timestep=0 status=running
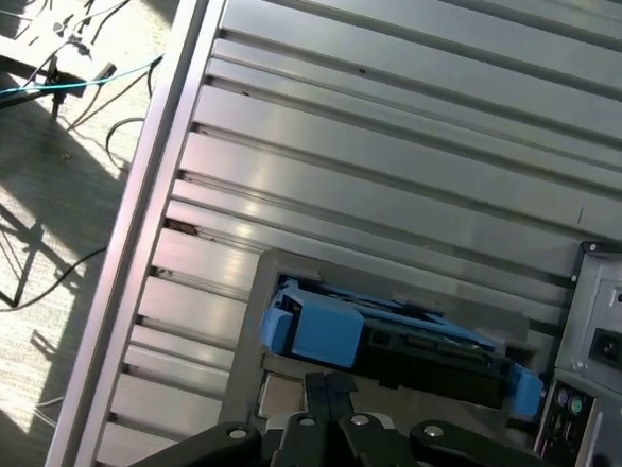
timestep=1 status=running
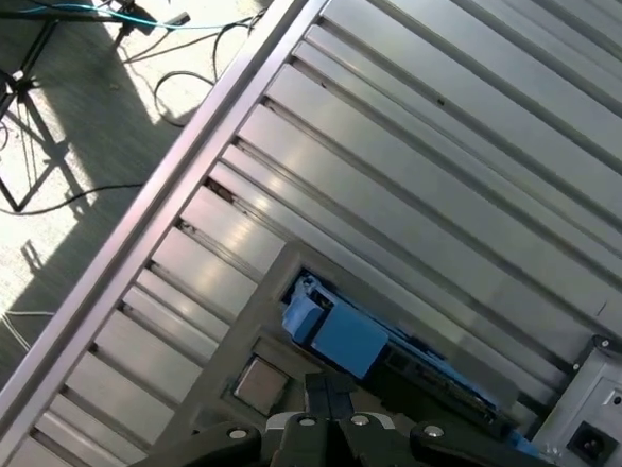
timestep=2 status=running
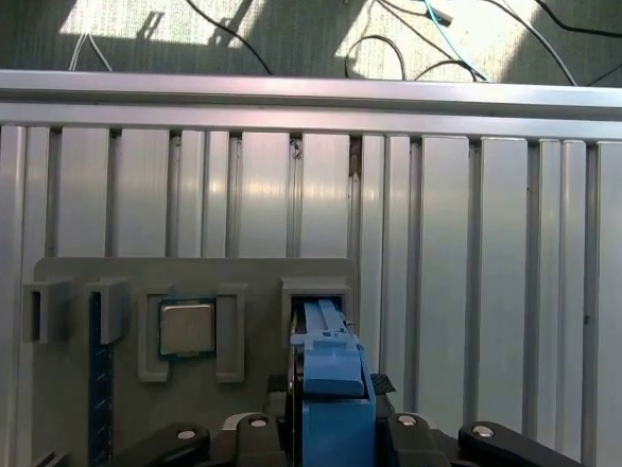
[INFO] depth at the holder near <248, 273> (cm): 26.7
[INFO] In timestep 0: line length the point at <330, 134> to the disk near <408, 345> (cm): 20.5
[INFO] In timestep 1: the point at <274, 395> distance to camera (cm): 31.3
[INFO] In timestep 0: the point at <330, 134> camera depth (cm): 34.0
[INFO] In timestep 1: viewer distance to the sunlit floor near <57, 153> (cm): 114.8
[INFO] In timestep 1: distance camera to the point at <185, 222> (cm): 34.2
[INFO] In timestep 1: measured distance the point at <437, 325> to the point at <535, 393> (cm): 9.6
